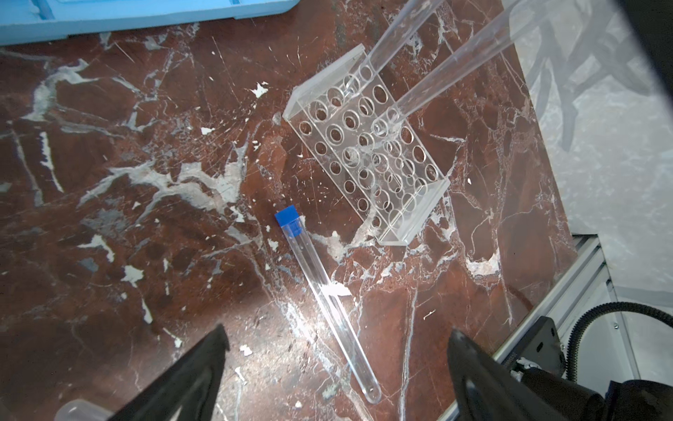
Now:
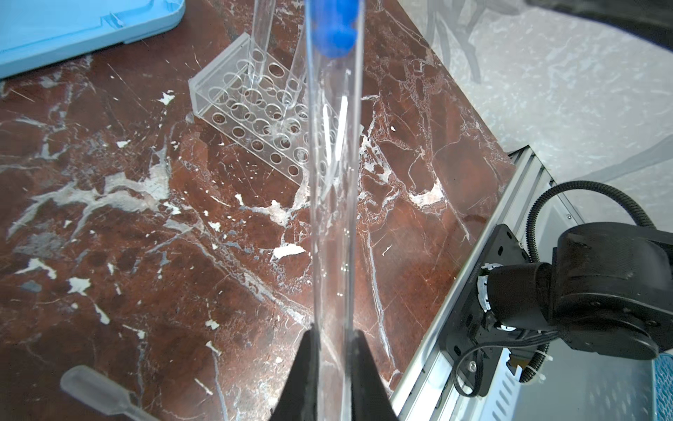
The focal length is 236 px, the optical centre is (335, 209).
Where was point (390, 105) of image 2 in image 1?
[473, 153]
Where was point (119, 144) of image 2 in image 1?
[203, 131]
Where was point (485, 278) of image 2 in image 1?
[519, 376]
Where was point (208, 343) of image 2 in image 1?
[237, 369]
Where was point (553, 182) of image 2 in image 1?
[610, 283]
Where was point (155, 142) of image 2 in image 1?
[237, 137]
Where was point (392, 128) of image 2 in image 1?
[469, 181]
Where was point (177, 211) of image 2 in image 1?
[241, 218]
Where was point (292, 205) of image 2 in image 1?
[351, 241]
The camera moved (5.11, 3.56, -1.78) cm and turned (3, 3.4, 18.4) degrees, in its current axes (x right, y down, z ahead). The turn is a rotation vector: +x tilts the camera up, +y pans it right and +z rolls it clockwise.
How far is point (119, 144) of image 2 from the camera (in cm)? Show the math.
Same point in image 1: (203, 131)
Lens distortion: small
Without the rotation = (203, 131) rotated by (-3, -3.4, -18.4) degrees = (169, 190)
Shift in x = 169 − 119 = 50 px
Pixels from centre = 169 − 335 = -166 px
Depth = (focal length × move right − pixels from centre × move ahead) ÷ shift = (236 × 5.11 − (-166) × (-1.78)) ÷ 50 = (1205.96 − 295.48) ÷ 50 = 910.48 ÷ 50 = 18.2 cm
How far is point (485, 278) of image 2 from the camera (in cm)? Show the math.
Same point in image 1: (519, 376)
Lens distortion: small, but non-square pixels can throw off triangulation
Depth by eye ≈ 27.3 cm
